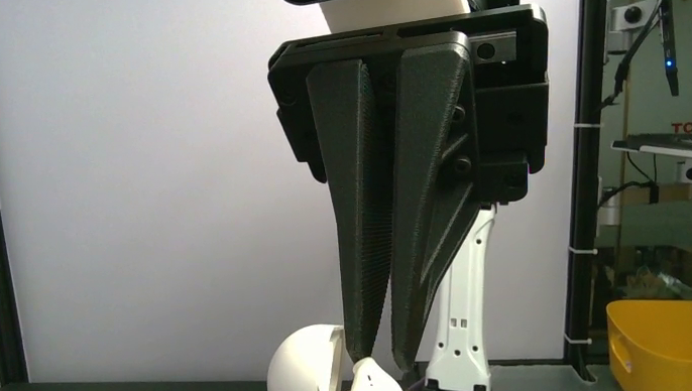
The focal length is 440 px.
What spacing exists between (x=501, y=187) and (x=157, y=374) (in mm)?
827

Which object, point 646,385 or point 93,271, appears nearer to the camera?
point 646,385

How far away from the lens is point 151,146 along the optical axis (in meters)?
0.761

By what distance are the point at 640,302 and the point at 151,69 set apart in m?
0.896

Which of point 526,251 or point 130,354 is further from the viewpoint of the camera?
point 130,354

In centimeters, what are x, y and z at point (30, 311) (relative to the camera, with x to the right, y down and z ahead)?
(-56.6, 21.0, 81.6)

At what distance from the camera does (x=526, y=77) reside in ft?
0.478

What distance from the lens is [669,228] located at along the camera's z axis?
2.527 meters

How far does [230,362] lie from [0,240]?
1.468 ft

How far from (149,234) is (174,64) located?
0.949 feet

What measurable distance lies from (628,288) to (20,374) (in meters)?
2.991

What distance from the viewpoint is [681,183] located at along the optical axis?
729 millimetres

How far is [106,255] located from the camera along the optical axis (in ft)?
2.595

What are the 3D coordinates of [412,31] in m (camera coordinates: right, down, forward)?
(0.022, -0.054, 0.144)

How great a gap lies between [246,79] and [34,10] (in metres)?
0.358

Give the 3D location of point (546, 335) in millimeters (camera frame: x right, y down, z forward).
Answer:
(355, 248, 745)

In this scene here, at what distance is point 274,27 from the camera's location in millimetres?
718

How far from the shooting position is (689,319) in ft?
2.226

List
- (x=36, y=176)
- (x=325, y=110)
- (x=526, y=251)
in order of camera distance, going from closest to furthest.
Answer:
(x=325, y=110) → (x=526, y=251) → (x=36, y=176)

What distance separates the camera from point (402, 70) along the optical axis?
13.1 cm

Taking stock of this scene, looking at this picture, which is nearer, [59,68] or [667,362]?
[667,362]

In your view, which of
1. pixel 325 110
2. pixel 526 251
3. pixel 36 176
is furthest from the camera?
pixel 36 176

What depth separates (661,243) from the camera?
8.366 ft
